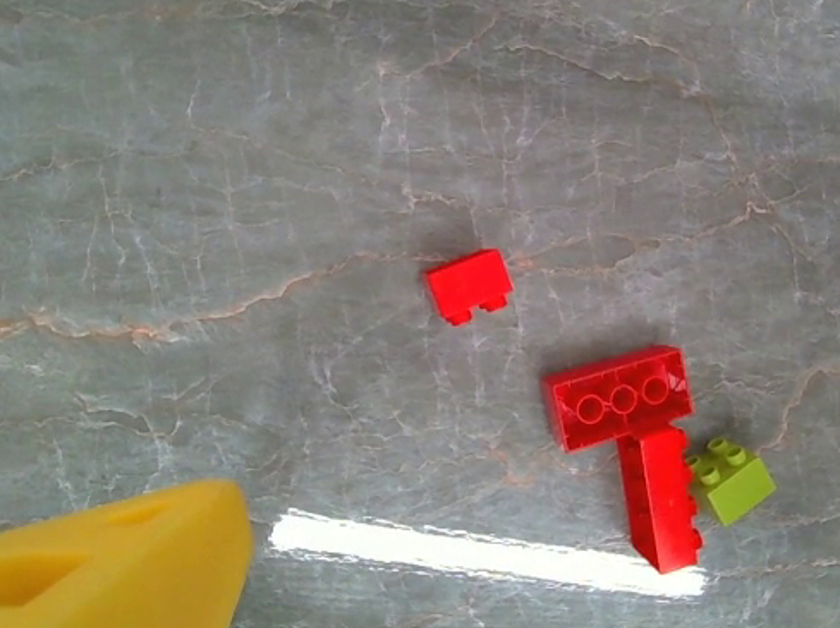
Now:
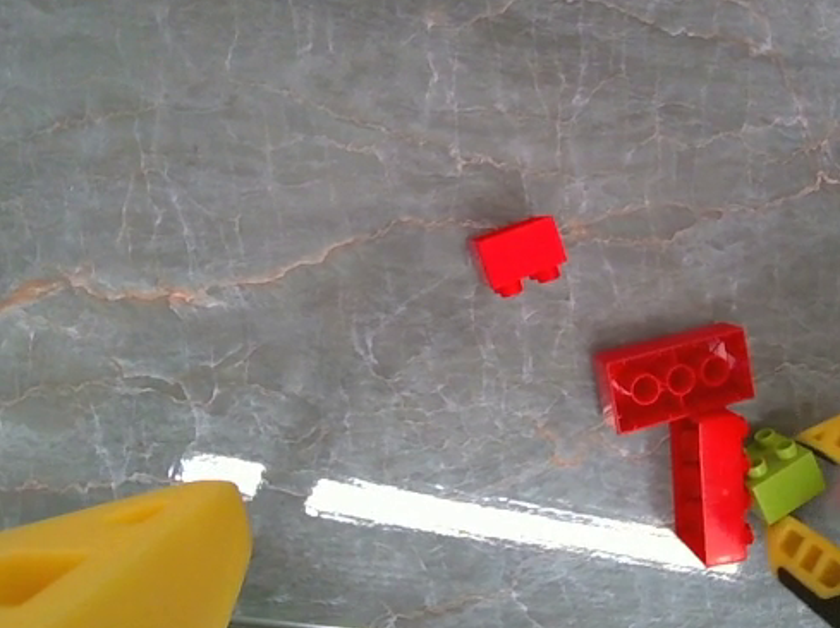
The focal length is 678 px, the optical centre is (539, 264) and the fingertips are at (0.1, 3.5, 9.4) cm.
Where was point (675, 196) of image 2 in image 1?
[615, 227]
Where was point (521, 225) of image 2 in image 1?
[469, 258]
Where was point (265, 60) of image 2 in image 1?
[225, 108]
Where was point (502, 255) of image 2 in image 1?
[451, 286]
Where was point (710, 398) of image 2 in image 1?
[652, 416]
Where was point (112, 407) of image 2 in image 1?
[75, 441]
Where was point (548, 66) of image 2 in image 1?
[494, 109]
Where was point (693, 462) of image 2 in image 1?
[640, 476]
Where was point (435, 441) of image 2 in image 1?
[393, 465]
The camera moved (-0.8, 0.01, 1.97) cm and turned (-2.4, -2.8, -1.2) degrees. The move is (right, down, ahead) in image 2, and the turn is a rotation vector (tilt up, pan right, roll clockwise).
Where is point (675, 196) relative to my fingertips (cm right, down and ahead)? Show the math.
Match in image 1: (615, 227)
Lens distortion: small
Corrected for the turn = (615, 227) rotated by (2.4, 2.8, 1.2) degrees = (650, 200)
Disparity in x = 650 - 675 = -25 px
Pixels from centre = 650 - 539 = 111 px
Depth = (focal length * move right - pixels from centre * move ahead) / disparity = (678 * (-0.8) - 111 * 1.97) / (-25) = (-542.4 - 218.67) / (-25) = -761.07 / (-25) = 30.4 cm
Right of the camera = (x - centre x) * depth / focal length = (675 - 539) * 30.4 / 678 = 6.1 cm
Down from the camera = (y - centre y) * depth / focal length = (196 - 264) * 30.4 / 678 = -3.0 cm
Offset = (right, down, depth) - fingertips = (6.1, -3.0, 30.4) - (0.1, 3.5, 9.4) = (6.0, -6.5, 21.0) cm
Between the fingers? no
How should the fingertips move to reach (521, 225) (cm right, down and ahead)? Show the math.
Match in image 1: (469, 258)
Lens distortion: small
Corrected for the turn = (469, 258) rotated by (2.4, 2.8, 1.2) degrees = (503, 229)
Disparity in x = 503 - 521 = -18 px
Pixels from centre = 503 - 539 = -36 px
Depth = (focal length * move right - pixels from centre * move ahead) / disparity = (678 * (-0.8) - (-36) * 1.97) / (-18) = (-542.4 - (-70.92)) / (-18) = -471.48 / (-18) = 26.2 cm
Right of the camera = (x - centre x) * depth / focal length = (521 - 539) * 26.2 / 678 = -0.7 cm
Down from the camera = (y - centre y) * depth / focal length = (225 - 264) * 26.2 / 678 = -1.5 cm
Offset = (right, down, depth) - fingertips = (-0.7, -1.5, 26.2) - (0.1, 3.5, 9.4) = (-0.8, -5.0, 16.8) cm
Between the fingers? no
